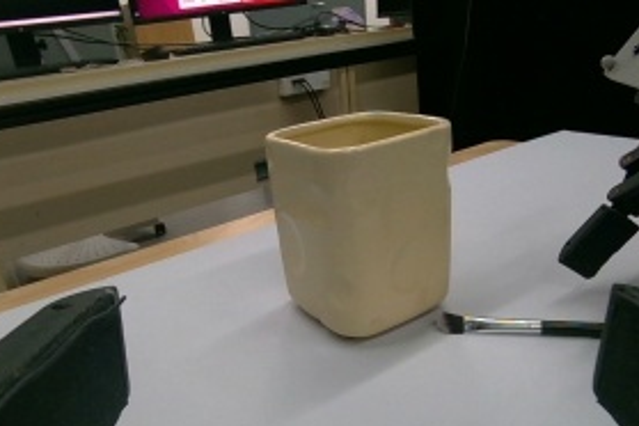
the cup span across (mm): 96
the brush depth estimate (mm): 278
